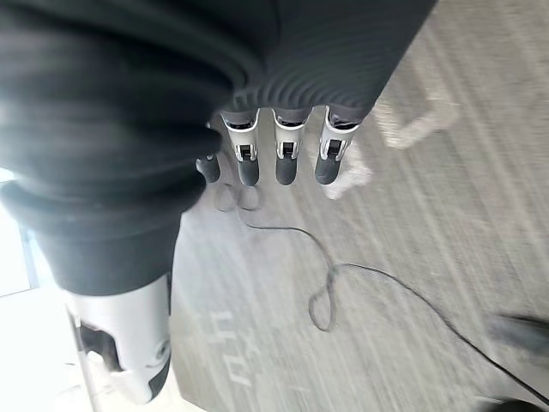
How far away does the surface at <442, 373> sit from the point where this was shot?
Answer:
658 mm.
So how far away from us is the surface at <497, 237> in this picture?
Answer:
526 mm.
Is the surface at <434, 290> or is the surface at <109, 188> the farther one from the camera?
Answer:
The surface at <434, 290>.
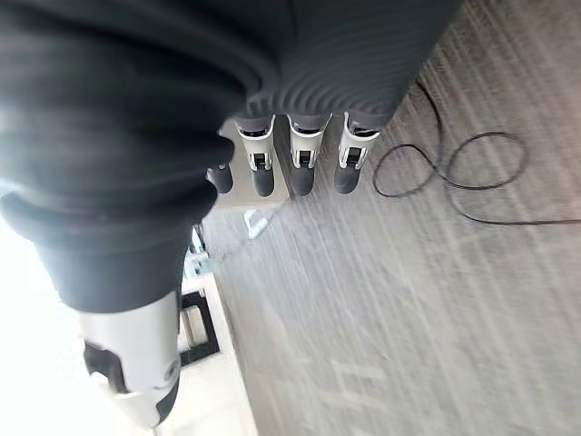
How far away does the surface at <493, 381> sit from the point where this was shot?
Answer:
638 mm.
So how far away from us is the surface at <325, 325> in this picture?
Answer:
1140 mm.
Is the surface at <500, 378> or is the surface at <552, 316> the farther one from the camera?
Answer:
The surface at <500, 378>.
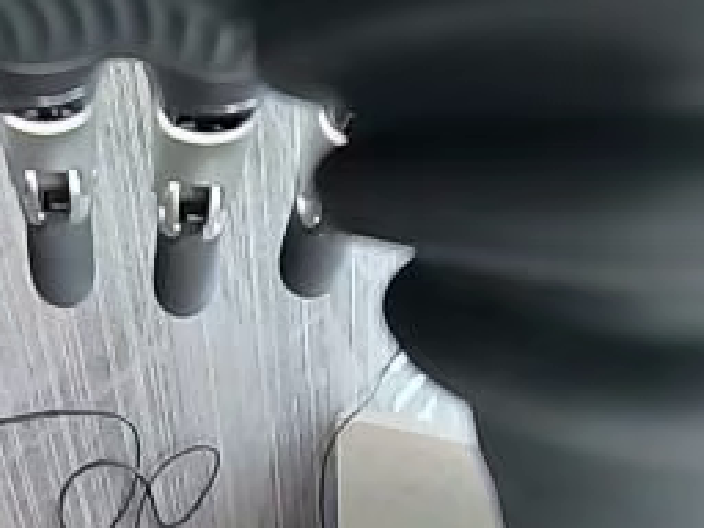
How far away does the surface at <83, 356> sit from the point where this was shot?
Answer:
962 mm.
So how far away from us is the surface at <499, 369> in this picture?
Answer:
69 mm.
Is the surface at <438, 160> or is the surface at <298, 314> the farther one from the camera?
Answer:
The surface at <298, 314>.
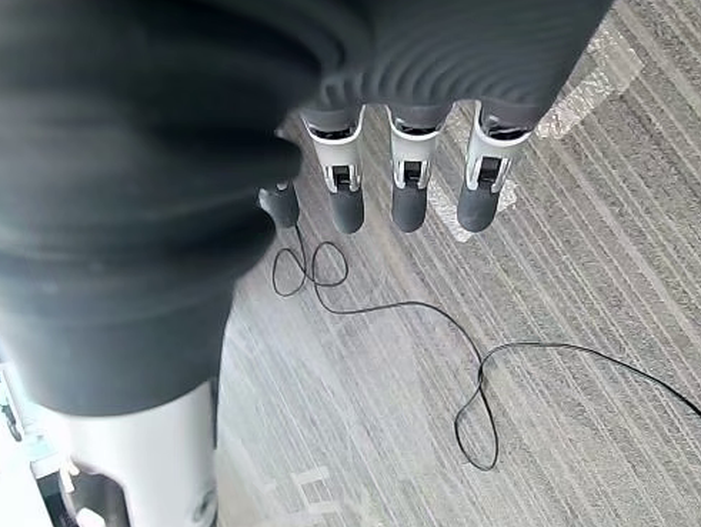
How far away does the surface at <279, 119> sit from the point where this was shot?
Answer:
71 mm.
So how far away from us is the surface at <57, 117> in this picture?
Answer:
54 mm.
Is the surface at <391, 296> or is the surface at <651, 223> the farther one from the camera?
Answer:
The surface at <391, 296>.
